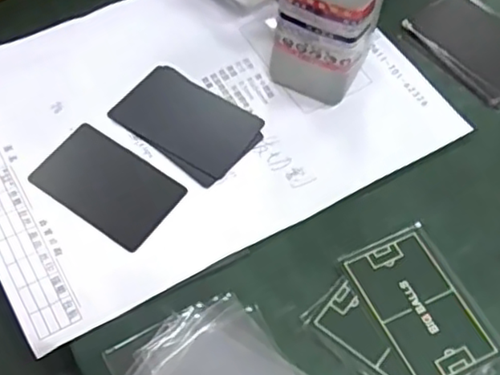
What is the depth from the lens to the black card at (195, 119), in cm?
40.6
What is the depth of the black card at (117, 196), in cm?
38.4
